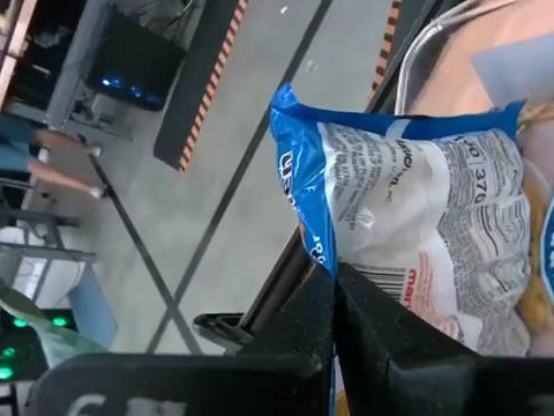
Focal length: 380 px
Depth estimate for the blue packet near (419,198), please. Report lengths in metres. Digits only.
0.12
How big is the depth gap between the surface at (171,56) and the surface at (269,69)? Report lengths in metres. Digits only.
0.65
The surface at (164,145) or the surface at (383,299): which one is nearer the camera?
surface at (383,299)
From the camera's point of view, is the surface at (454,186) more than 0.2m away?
Nope.
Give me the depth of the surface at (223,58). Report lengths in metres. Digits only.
2.09
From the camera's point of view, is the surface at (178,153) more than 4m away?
Nope.
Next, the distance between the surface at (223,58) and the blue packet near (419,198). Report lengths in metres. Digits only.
2.16
